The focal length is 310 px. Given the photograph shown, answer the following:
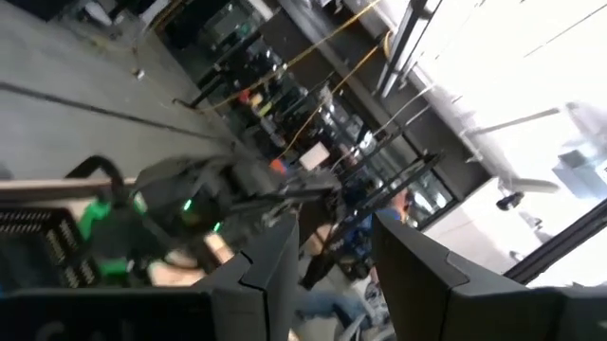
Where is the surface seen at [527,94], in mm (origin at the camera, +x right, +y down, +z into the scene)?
(2160, -776, 2968)

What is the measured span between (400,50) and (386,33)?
1725 mm

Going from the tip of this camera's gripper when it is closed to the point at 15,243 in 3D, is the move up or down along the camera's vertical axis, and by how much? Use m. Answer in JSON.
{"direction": "down", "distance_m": 0.081}

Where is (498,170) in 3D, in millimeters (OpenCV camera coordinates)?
(2556, -48, 4064)

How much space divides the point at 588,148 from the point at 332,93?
2728 mm

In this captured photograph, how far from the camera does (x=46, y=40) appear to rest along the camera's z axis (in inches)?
98.44

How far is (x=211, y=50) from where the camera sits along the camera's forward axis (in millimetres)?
4486

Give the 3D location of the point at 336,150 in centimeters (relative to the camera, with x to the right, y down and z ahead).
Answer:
(39.3, -31.2, 409.1)

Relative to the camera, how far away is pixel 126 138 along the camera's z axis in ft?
8.276

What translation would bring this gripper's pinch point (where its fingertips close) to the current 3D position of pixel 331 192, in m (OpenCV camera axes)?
(0.037, 0.017, 0.473)

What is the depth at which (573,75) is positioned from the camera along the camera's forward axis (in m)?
2.441

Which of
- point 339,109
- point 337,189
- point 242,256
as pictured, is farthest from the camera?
point 339,109

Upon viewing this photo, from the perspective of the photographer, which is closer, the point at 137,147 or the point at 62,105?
the point at 62,105

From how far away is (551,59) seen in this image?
250.8cm

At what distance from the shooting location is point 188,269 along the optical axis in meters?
0.730

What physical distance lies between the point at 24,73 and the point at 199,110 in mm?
2641

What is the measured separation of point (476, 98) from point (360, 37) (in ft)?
5.607

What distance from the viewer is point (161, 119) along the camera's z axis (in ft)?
11.042

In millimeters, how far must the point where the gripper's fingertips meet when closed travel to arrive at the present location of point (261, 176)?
334

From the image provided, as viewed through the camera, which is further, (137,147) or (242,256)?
(137,147)

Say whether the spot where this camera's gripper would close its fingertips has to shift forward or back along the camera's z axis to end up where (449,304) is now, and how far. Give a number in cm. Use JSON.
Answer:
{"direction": "back", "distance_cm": 5.2}

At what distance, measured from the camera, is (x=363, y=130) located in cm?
416.1

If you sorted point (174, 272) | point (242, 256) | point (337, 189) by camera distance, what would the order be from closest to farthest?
point (242, 256), point (337, 189), point (174, 272)

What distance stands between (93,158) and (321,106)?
11.933 ft

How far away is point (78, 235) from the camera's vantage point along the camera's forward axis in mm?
476

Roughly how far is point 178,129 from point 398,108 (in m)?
2.853

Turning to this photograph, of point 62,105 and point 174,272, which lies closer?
point 174,272
